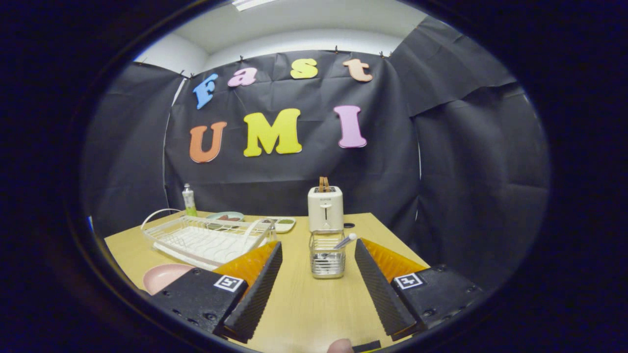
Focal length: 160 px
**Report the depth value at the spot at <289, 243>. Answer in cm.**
Roughly 43.0cm from the viewpoint.

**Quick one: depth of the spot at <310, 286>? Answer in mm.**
It's about 227mm away.

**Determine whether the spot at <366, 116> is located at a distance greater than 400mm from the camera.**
Yes.

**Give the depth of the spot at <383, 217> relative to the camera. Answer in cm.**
That's 85.2cm.

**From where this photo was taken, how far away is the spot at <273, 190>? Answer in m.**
About 0.832m from the camera.

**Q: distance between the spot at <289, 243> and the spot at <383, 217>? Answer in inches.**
Roughly 24.8in in a straight line.

